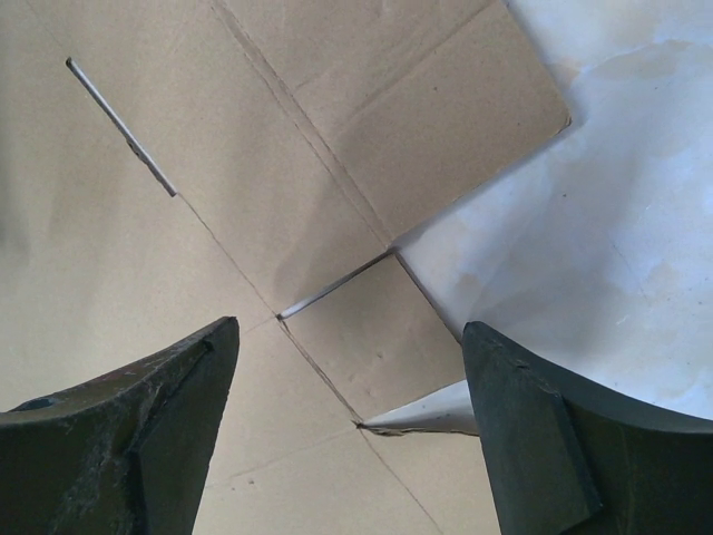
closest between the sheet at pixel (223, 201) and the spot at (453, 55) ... the spot at (453, 55)
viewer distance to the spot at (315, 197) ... 149 millimeters
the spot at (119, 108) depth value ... 158 millimeters
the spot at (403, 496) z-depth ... 198 millimeters
